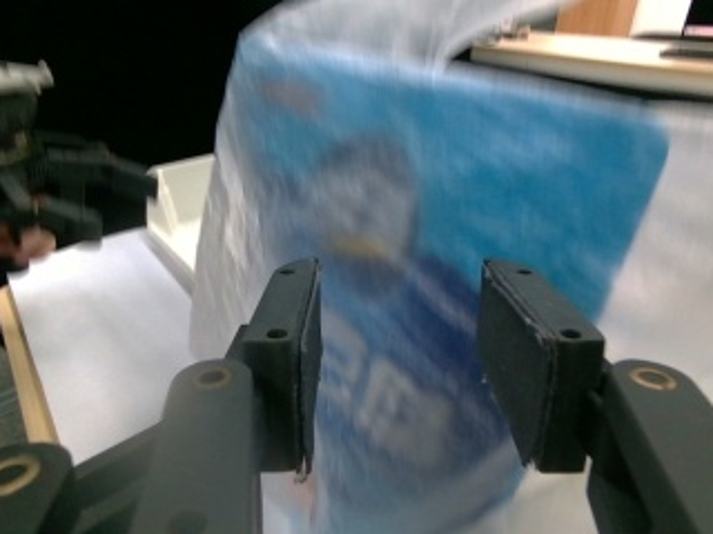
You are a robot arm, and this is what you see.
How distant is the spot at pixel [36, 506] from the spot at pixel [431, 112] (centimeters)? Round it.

About 14 cm.

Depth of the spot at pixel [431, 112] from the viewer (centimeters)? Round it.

About 15 cm.

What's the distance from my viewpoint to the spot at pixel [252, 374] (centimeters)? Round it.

About 7 cm.

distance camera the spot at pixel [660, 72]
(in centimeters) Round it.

About 130 cm.

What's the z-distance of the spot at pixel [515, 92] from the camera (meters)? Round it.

About 0.14 m.

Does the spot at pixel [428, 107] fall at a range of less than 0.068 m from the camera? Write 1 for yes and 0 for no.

0

